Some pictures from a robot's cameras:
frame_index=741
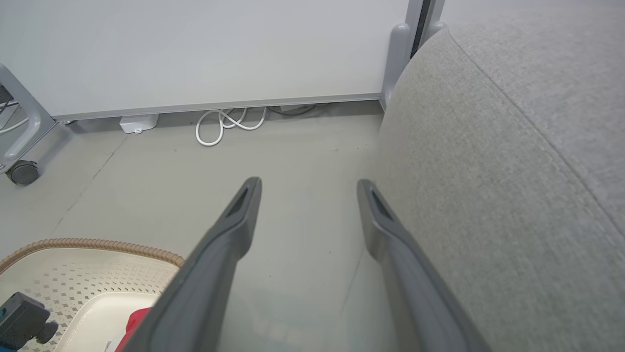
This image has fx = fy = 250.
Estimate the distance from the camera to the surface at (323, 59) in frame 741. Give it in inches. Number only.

22

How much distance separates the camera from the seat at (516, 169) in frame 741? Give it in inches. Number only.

5

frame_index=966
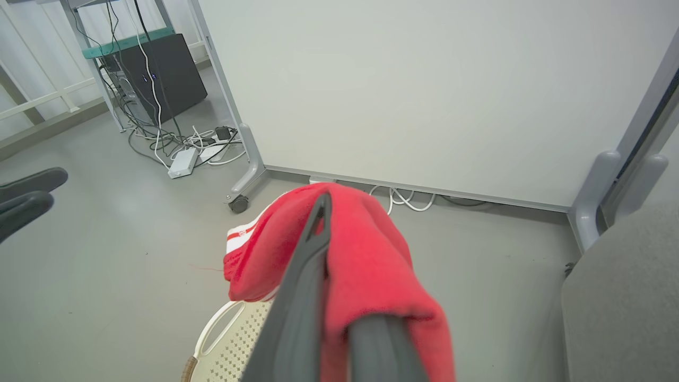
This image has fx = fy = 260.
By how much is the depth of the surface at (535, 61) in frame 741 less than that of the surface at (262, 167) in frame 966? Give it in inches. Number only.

32

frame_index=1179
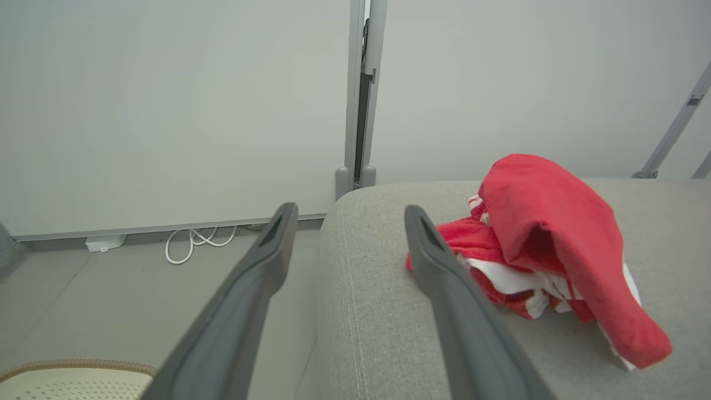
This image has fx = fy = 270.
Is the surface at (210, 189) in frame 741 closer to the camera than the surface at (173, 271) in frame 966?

Yep.

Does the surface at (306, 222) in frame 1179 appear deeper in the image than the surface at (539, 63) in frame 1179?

Yep.

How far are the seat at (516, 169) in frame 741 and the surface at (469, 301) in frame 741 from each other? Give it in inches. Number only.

3

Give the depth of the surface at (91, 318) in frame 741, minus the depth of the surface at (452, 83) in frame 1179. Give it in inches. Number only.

-12

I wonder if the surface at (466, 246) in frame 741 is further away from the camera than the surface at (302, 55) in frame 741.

Nope.

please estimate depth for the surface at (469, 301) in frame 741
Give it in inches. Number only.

6

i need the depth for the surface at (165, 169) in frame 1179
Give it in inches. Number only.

27

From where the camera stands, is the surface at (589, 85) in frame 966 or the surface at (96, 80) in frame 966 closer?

surface at (589, 85) in frame 966

